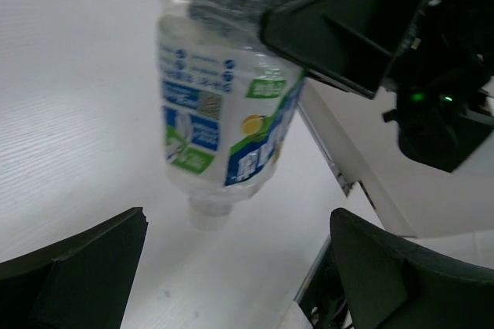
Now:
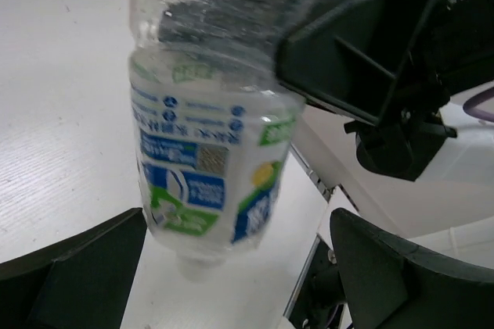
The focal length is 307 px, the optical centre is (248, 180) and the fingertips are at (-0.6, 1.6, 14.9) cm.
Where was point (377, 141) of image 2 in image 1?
[417, 128]
